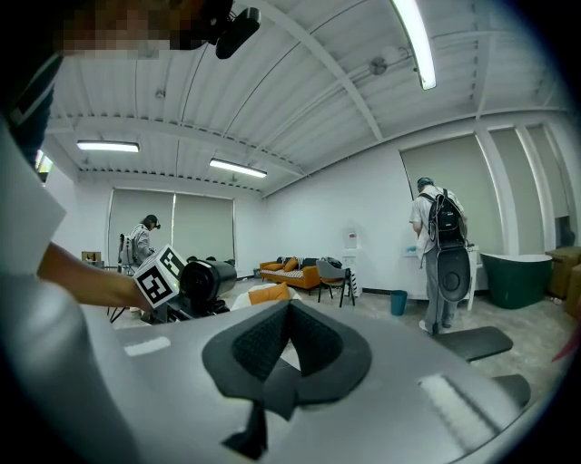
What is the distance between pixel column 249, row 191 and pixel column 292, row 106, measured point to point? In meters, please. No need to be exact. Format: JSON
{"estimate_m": 3.4}
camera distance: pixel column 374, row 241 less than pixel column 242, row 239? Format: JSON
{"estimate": true}
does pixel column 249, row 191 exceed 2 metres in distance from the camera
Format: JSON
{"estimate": true}
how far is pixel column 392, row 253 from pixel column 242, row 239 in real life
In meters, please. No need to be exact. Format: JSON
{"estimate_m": 4.1}
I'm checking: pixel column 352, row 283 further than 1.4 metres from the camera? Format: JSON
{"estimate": true}
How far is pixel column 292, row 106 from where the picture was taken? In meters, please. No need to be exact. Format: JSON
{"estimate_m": 1.6}
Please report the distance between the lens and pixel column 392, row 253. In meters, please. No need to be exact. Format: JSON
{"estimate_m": 2.1}
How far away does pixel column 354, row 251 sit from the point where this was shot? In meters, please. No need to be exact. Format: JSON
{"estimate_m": 2.3}
